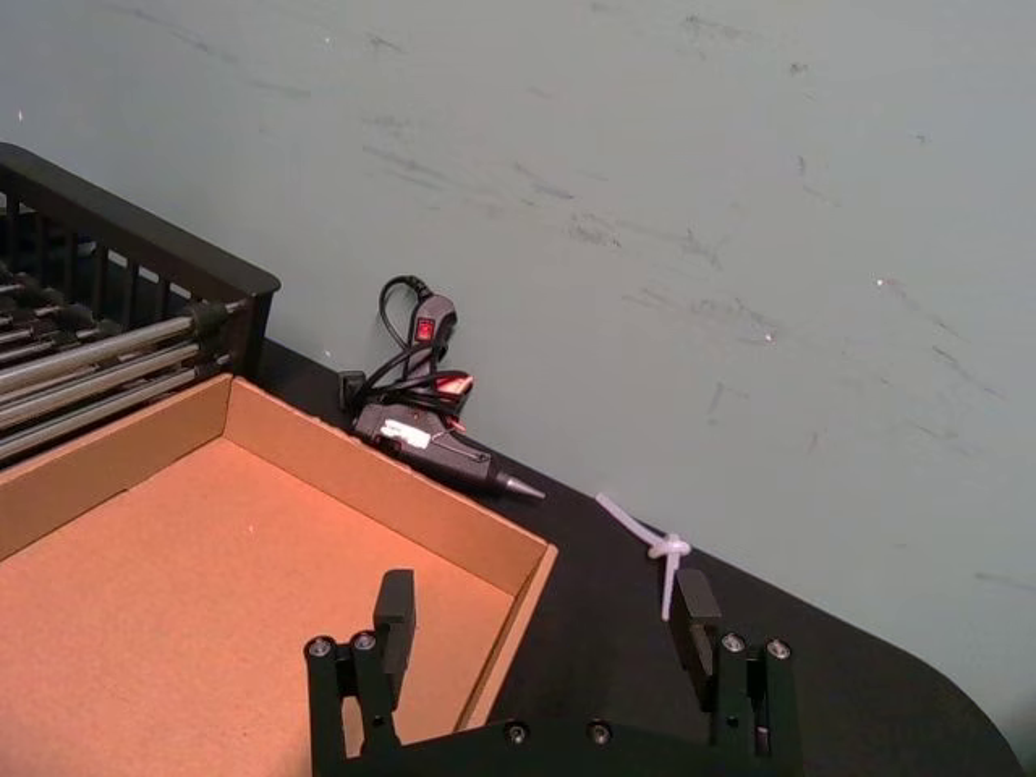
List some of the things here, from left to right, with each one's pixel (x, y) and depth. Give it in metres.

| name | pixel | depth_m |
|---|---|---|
| black roller conveyor | [109, 308] | 0.391 |
| cardboard box | [167, 570] | 0.273 |
| black glue gun | [408, 408] | 0.392 |
| white zip tie | [672, 547] | 0.383 |

